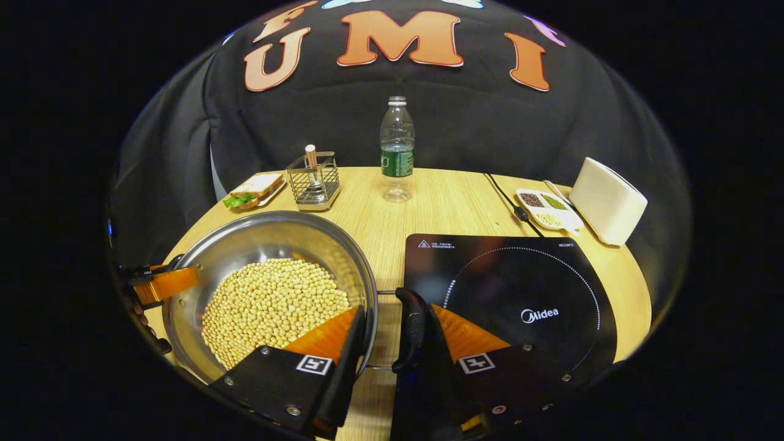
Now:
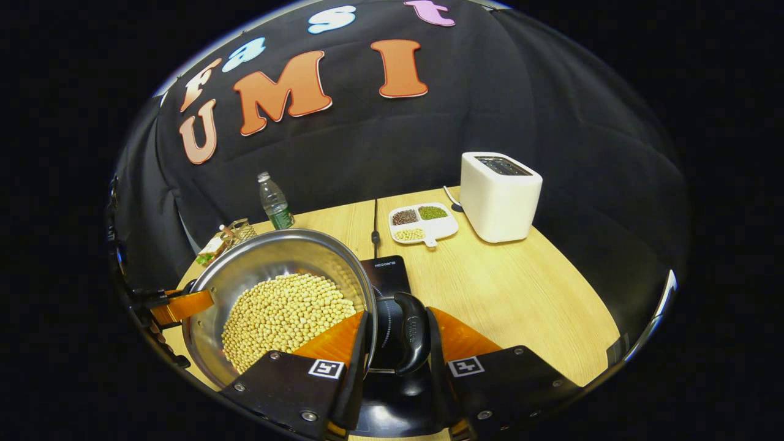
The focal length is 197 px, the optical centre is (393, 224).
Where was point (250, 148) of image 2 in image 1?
[340, 81]
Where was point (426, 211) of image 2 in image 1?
[548, 200]
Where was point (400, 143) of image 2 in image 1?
[516, 126]
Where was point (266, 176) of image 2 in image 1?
[400, 101]
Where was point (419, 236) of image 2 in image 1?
[557, 223]
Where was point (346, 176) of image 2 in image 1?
[454, 142]
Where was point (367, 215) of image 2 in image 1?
[485, 188]
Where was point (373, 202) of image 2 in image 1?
[484, 176]
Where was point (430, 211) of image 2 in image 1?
[552, 201]
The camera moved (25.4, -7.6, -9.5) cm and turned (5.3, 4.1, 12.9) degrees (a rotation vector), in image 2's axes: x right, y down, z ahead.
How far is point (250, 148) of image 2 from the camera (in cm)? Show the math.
Same point in image 1: (340, 81)
Lens distortion: too large to triangulate
Depth by eye ≈ 54.4 cm
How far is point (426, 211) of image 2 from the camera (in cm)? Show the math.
Same point in image 1: (548, 200)
Lens distortion: too large to triangulate
Depth by eye ≈ 50.9 cm
